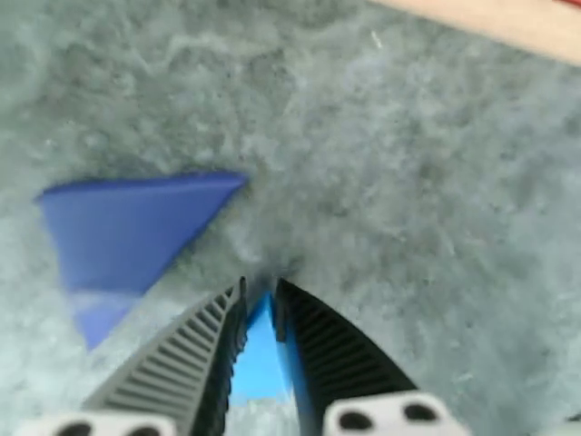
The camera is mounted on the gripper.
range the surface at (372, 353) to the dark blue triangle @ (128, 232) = 64 millimetres
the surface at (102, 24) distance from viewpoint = 85 millimetres
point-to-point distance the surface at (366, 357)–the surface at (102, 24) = 88 millimetres
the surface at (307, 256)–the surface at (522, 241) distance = 64 millimetres
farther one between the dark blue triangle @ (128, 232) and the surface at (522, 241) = the surface at (522, 241)
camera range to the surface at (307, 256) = 117 millimetres
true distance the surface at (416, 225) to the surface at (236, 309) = 54 millimetres
